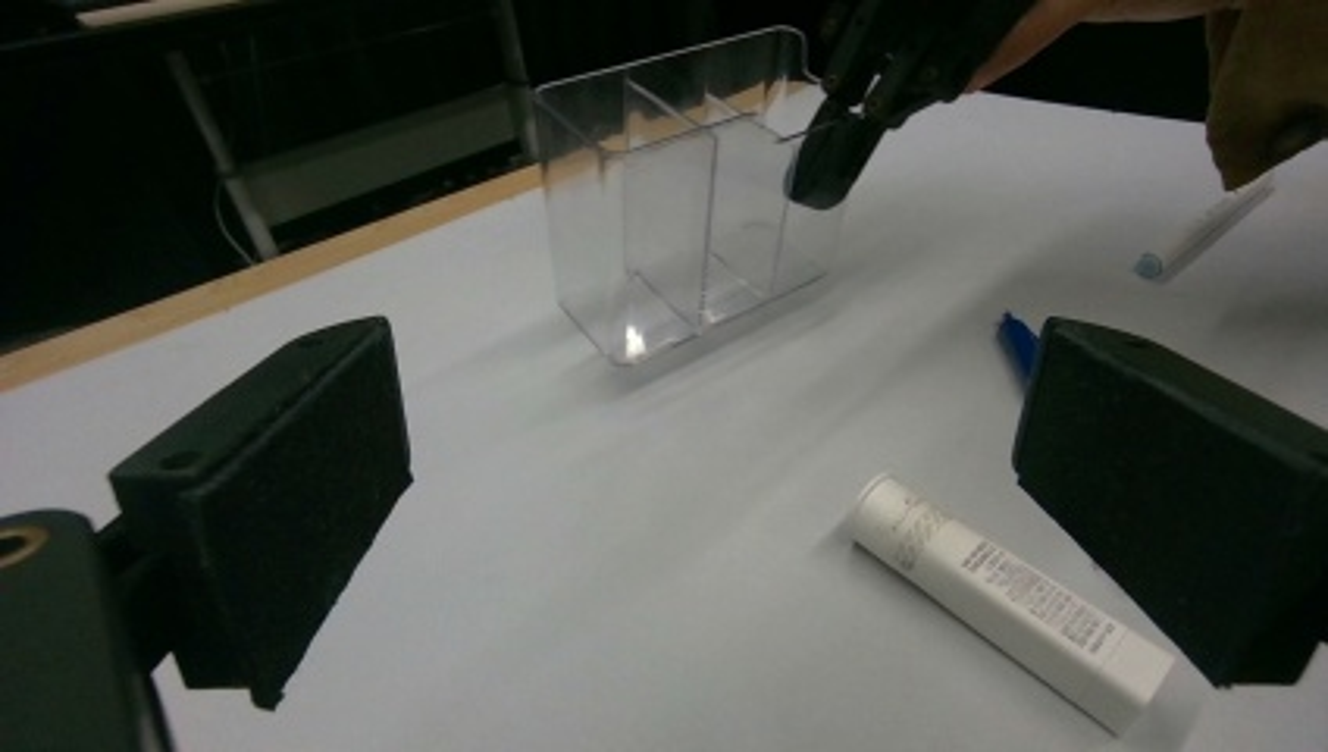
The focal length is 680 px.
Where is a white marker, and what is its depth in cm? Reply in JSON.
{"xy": [1082, 650], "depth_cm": 17.5}
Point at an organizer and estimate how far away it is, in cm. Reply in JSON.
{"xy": [684, 242], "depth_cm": 27.0}
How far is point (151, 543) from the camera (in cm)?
5.9
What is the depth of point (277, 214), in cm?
161.3
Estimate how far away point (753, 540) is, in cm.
23.9
